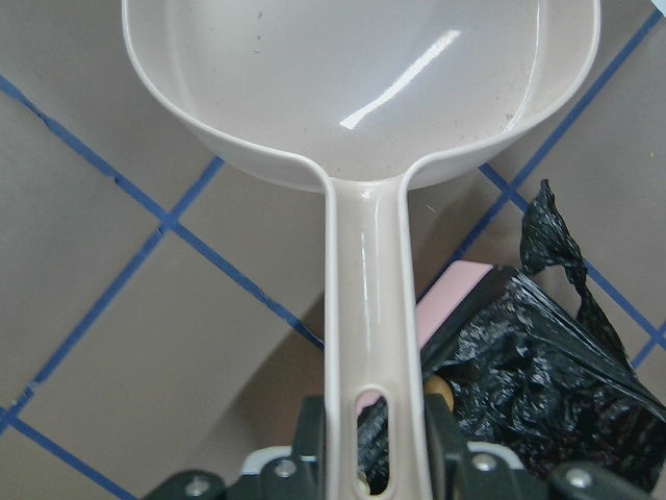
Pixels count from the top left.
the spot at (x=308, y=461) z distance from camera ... 11.3 cm
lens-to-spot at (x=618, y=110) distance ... 47.7 cm
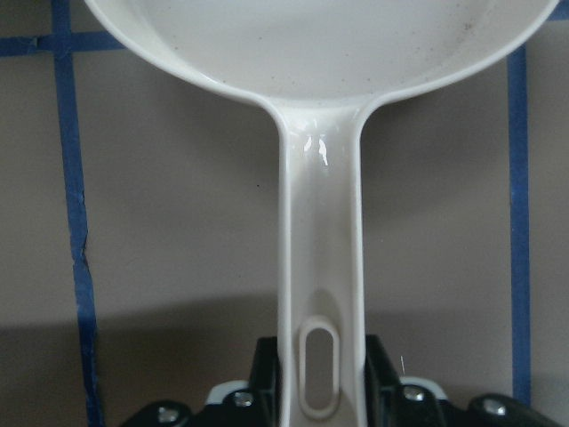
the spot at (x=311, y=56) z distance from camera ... 20.5 cm
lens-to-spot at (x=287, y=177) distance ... 15.3 cm
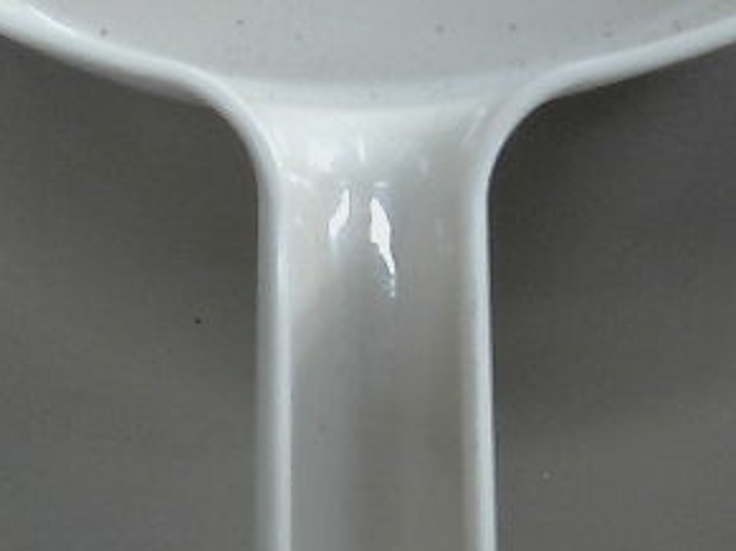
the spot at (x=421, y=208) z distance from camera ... 16.1 cm
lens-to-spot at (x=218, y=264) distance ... 22.4 cm
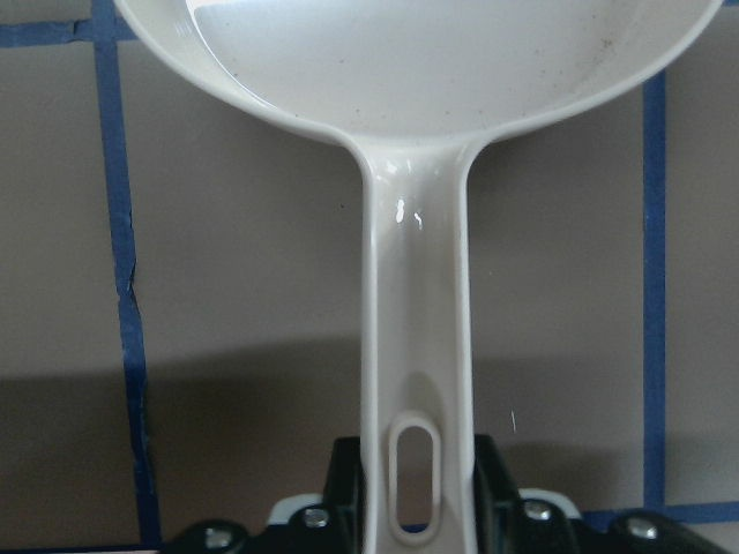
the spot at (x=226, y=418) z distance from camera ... 24.7 cm
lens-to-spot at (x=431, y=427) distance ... 14.8 cm
